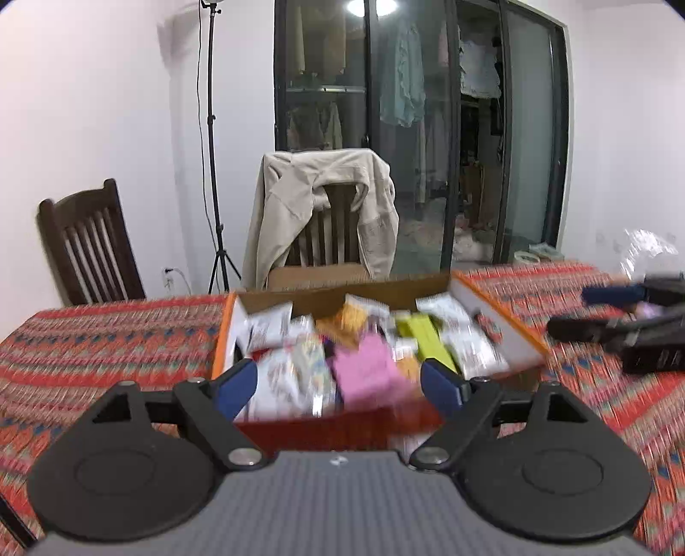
Q1. The lime-green bar at <422, 338> further away than the surface at <421, 118>? True or false?
A1. False

Q2. The beige jacket at <291, 194> further away than the dark wooden chair at <86, 244>? True or false?
A2. True

Q3. The pink packet at <364, 377> further away than the red patterned tablecloth at <107, 338>? True or false?
A3. False

Q4. The light stand at <212, 150> further away than the surface at <483, 191>? True or false?
A4. False

Q5. The surface at <348, 128> further away than the surface at <459, 311>? True or false?
A5. True

Q6. The surface at <523, 247> further away than the surface at <569, 272>? True or false?
A6. True

